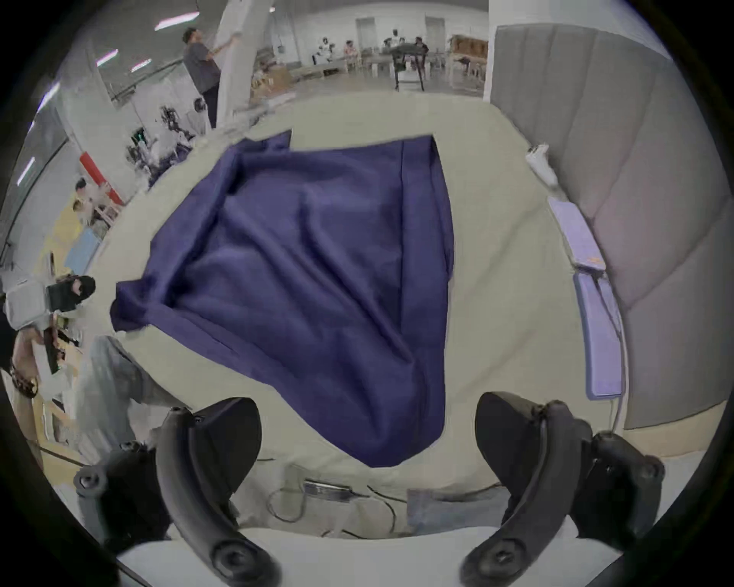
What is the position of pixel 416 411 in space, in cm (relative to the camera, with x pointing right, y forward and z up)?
(4.1, 16.0, -9.6)

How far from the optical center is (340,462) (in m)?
0.155

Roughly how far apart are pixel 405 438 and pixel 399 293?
137mm

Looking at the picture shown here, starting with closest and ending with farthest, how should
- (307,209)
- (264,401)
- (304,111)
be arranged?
(264,401) < (307,209) < (304,111)

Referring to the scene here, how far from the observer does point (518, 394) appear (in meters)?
0.156

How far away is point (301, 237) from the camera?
259mm

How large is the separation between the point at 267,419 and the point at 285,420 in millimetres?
21

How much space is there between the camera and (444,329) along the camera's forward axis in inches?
7.66

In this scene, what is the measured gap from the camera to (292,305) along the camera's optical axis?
0.219 metres

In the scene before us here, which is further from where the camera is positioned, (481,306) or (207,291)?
(207,291)

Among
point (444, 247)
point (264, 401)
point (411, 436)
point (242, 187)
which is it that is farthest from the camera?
point (242, 187)

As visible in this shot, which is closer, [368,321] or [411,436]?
[411,436]

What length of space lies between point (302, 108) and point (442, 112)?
0.533m

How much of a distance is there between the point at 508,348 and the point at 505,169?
0.331 metres

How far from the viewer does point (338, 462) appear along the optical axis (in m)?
0.155

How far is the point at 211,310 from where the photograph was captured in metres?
0.223

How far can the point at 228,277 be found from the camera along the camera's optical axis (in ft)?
0.798

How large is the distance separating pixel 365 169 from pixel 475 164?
202mm

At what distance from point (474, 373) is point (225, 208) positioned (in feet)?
1.405

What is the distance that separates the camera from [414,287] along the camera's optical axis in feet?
0.697

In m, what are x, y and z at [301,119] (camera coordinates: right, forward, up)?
(-0.207, 0.526, 0.555)

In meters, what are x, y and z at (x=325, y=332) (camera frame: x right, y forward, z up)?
(-0.039, 0.203, -0.037)

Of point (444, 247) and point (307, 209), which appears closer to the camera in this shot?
point (444, 247)
